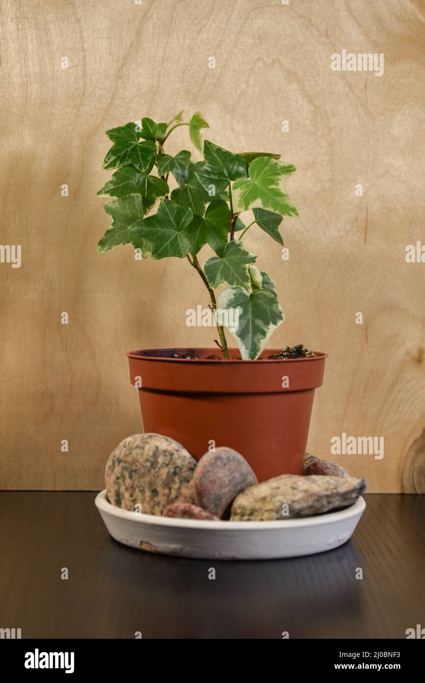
**What's the depth to the terracotta plastic pot?
Options: 1005 millimeters | 604 millimeters**
604 millimeters

**What's the depth of the rock at 296,497 in this frame?
Options: 554 millimeters | 786 millimeters | 276 millimeters | 391 millimeters**
554 millimeters

**please estimate depth for the potted plant at 242,303
Options: 606 millimeters | 1311 millimeters**
606 millimeters

